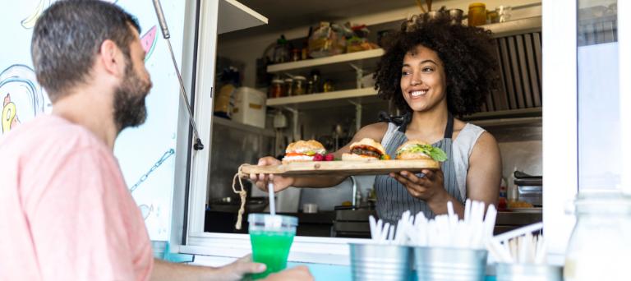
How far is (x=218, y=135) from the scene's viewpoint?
442 centimetres

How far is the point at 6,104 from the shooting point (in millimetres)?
2535

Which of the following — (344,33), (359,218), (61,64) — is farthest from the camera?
(344,33)

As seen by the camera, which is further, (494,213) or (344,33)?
(344,33)

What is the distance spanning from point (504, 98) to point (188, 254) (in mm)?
2822

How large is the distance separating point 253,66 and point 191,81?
3.66 m

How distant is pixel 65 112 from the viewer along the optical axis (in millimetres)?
924

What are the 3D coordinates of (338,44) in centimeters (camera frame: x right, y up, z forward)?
(21, 85, 446)

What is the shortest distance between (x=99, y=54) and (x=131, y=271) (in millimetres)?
416

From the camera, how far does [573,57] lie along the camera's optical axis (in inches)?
46.5

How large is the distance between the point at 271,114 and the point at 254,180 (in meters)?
3.54

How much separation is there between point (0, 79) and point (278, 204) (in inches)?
102

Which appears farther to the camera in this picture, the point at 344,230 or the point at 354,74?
the point at 354,74

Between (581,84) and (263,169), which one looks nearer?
(581,84)

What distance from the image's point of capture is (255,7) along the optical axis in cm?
467

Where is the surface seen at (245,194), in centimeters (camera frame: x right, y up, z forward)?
(-21, -16, 152)

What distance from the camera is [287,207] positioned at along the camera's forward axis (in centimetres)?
458

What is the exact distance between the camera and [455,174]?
73.4 inches

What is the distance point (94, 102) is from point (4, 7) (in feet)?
7.23

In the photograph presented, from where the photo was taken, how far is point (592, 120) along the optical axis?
1.15m

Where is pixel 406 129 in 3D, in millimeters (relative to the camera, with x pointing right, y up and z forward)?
(386, 47, 2131)

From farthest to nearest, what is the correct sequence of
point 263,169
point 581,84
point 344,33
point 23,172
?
point 344,33
point 263,169
point 581,84
point 23,172

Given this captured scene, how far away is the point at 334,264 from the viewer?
4.50ft
